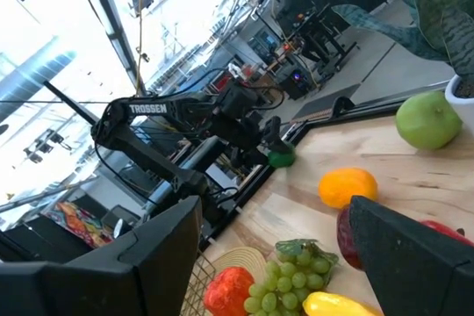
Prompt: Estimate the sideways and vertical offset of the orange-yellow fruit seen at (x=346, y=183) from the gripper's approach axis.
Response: It's 0.116 meters right and 0.106 meters down.

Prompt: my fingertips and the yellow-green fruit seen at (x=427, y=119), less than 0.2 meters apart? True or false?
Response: False

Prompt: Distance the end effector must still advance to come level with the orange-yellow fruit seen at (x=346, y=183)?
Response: Something like 0.249 meters.

